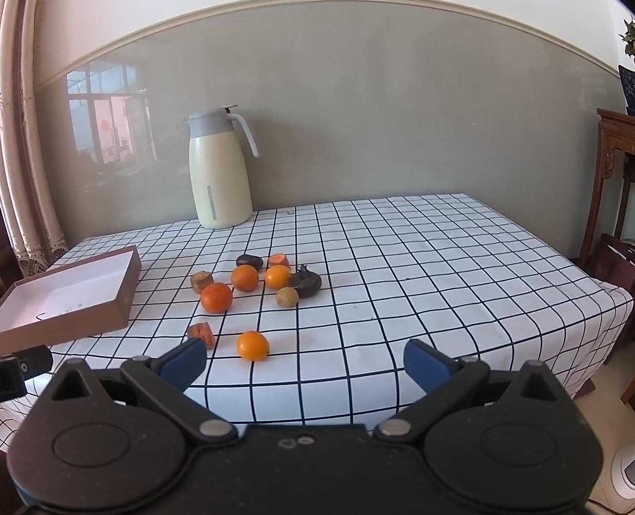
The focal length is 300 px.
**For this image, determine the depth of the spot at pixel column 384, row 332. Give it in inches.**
Approximately 12.6 in.

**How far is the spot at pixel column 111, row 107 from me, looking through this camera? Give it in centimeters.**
Approximately 61.1 cm.

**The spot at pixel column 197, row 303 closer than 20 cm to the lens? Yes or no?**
No.

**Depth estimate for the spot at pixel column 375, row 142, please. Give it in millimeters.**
Approximately 717 mm.

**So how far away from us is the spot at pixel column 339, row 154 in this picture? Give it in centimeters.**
Approximately 72.4 cm.

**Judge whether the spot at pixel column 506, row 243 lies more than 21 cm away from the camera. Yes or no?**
Yes.

